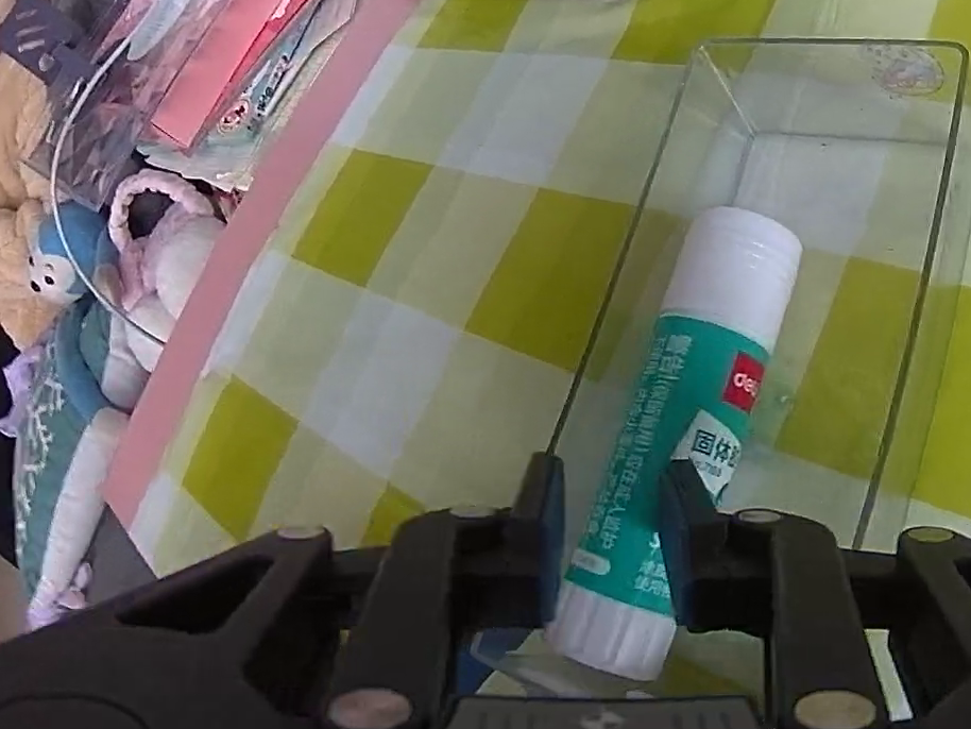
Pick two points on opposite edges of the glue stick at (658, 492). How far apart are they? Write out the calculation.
Real span ~ 11.0 cm
Edge pixels: (594, 668), (761, 213)
Apparent span = sqrt((761 - 594)**2 + (668 - 213)**2) = 485 px
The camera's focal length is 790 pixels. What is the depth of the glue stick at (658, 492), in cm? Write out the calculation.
Depth = focal length * real span / apparent span = 790 * 11.0 / 485 = 17.9 cm
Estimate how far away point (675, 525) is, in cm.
10.9
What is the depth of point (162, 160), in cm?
59.0
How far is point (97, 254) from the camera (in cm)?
65.3
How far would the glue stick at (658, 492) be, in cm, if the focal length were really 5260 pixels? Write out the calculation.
Depth = focal length * real span / apparent span = 5260 * 11.0 / 485 = 119.3 cm
